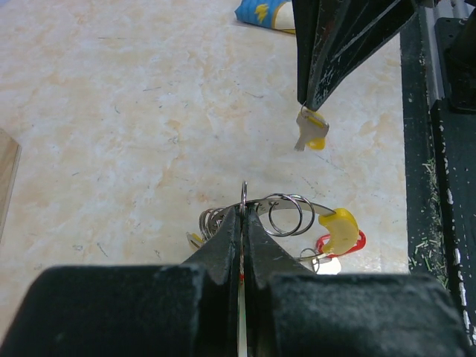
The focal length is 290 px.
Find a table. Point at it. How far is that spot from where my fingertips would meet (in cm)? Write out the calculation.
Where the fingertips would meet: pixel (243, 216), depth ≈ 14.9 cm
Table: pixel (112, 111), depth ≈ 38.1 cm
Ahead = object depth − fingertip depth = 38.1 − 14.9 = 23.2 cm
Right of the fingertips ≈ -17.1 cm
Down from the fingertips ≈ -10.7 cm
Total distance = √(ahead² + right² + down²) = √(23.2² + (-17.1)² + (-10.7)²) = 30.7 cm
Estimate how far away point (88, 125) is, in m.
0.37
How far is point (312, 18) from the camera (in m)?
0.15
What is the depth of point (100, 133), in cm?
36.2
